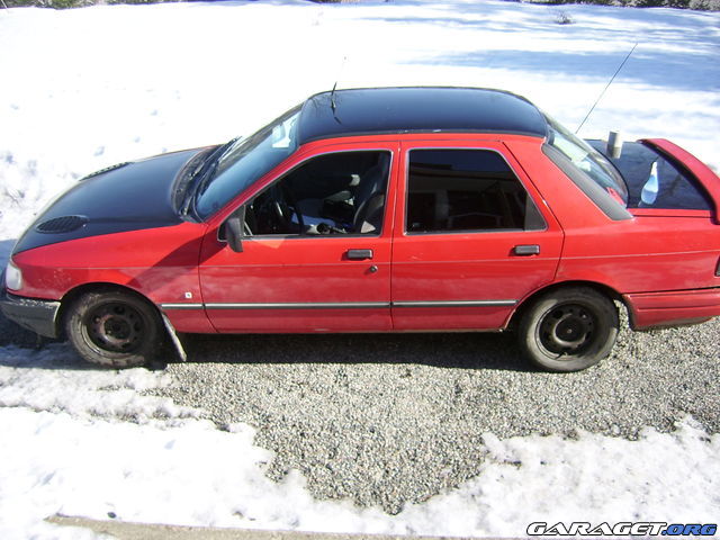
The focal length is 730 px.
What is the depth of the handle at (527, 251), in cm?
382.1
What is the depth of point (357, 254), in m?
3.859
